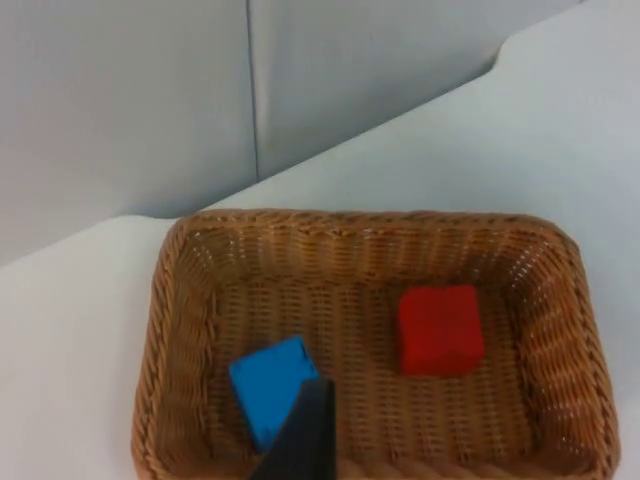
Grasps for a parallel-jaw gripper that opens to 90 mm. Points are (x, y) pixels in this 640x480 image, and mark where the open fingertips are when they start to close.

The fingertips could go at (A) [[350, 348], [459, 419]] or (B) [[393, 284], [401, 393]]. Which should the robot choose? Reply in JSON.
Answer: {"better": "B", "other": "slips"}

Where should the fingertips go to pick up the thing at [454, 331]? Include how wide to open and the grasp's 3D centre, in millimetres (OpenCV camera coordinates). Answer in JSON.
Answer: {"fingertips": [[379, 337], [483, 335]], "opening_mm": 74, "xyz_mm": [75, 59, 431]}

